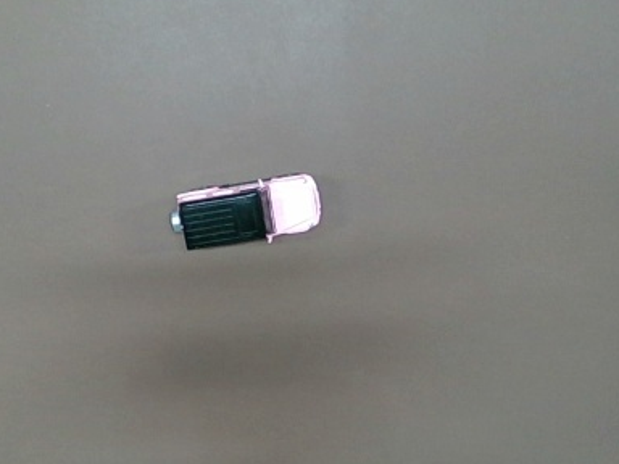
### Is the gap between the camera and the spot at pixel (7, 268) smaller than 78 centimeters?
yes

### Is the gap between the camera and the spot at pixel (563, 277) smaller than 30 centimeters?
no

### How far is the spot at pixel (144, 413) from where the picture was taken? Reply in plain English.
Estimated at 60.9 centimeters.

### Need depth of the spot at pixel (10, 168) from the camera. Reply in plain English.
That's 55.5 centimeters.

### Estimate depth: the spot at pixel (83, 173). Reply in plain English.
Looks like 56.1 centimeters.

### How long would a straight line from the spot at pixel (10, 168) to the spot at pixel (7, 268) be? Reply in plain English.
Close to 9.6 centimeters.

